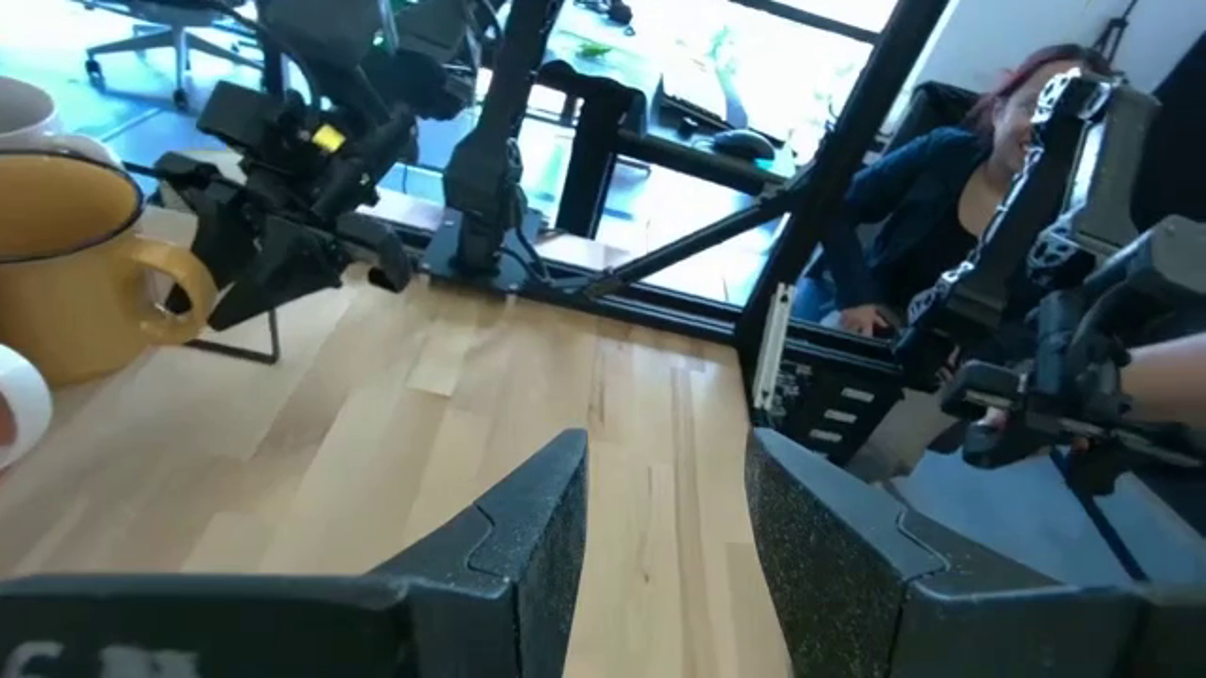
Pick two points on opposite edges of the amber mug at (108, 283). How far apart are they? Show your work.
Physical size: about 12.4 cm
Opposite edges: (108, 166), (108, 371)
Size in the image = 371 - 166 = 205 px
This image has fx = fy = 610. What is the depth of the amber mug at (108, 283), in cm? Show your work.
Distance = focal length * physical size / size in the image = 610 * 12.4 / 205 = 36.9 cm
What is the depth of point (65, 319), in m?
0.328
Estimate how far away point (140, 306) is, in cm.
36.2
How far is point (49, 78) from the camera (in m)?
2.490
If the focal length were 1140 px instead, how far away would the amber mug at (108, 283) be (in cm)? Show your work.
Distance = focal length * physical size / size in the image = 1140 * 12.4 / 205 = 69.0 cm
